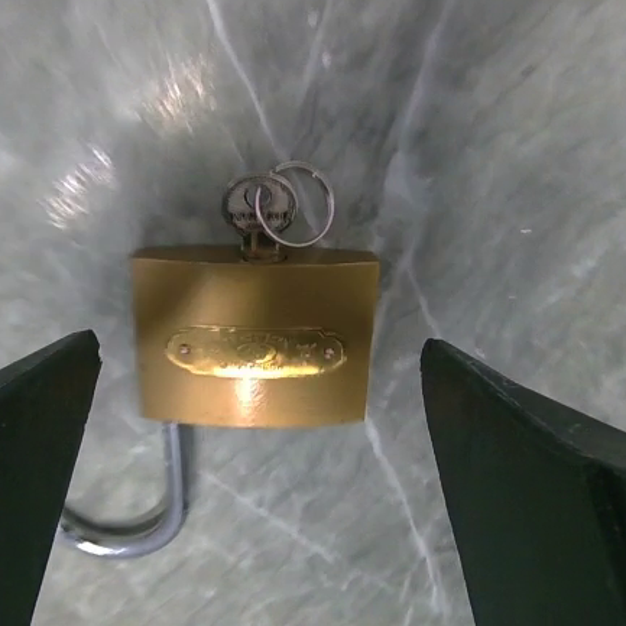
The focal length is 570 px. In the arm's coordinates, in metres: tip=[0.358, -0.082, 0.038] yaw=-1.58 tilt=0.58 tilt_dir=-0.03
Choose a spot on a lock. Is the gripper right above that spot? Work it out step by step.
Lock: at (256, 328)
Spot straight below the gripper: (259, 347)
Gap right in the image ~ -0.001 m
Gap up in the image ~ 0.005 m
Image right, in the arm's axes = (cos(yaw), sin(yaw)) = (cos(-1.58), sin(-1.58)) = (-0.009, -1.000)
Image up, in the arm's axes = (-sin(yaw), cos(yaw)) = (1.000, -0.009)
Move = gap right * image right + gap up * image up = -0.001 * (-0.009, -1.000) + 0.005 * (1.000, -0.009) = (0.005, 0.001) m
Goal = tip + move = (0.358, -0.082) + (0.005, 0.001) = (0.363, -0.081) m
Distance to move = sqrt(0.005**2 + 0.001**2) = 0.005 m
Lined up (within 0.02 m)? 0.005 < 0.02, so yes
